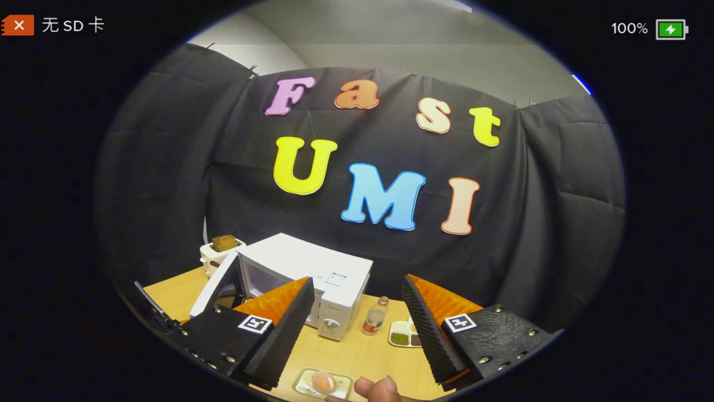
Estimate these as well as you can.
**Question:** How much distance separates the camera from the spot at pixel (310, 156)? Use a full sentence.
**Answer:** The image puts the spot at pixel (310, 156) at a depth of 790 mm.

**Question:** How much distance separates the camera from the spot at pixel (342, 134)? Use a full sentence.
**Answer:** The image puts the spot at pixel (342, 134) at a depth of 765 mm.

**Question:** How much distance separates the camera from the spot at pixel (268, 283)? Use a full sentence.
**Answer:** The image puts the spot at pixel (268, 283) at a depth of 549 mm.

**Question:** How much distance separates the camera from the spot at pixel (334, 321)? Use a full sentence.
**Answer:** The image puts the spot at pixel (334, 321) at a depth of 363 mm.

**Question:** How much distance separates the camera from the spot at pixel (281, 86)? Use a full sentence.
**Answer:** The image puts the spot at pixel (281, 86) at a depth of 774 mm.

